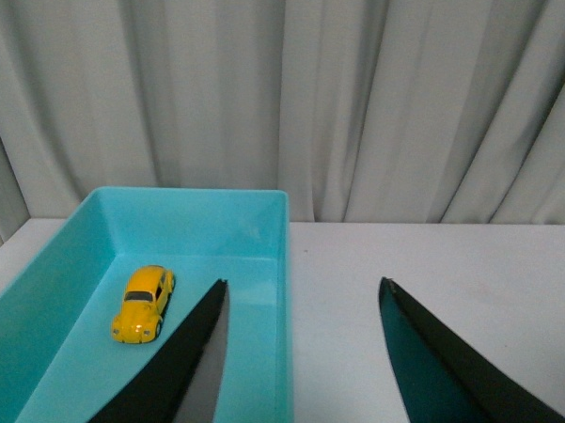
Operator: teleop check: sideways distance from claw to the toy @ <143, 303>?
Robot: It's 13.5 centimetres to the left.
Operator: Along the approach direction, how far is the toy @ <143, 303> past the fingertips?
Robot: 21.0 centimetres or so.
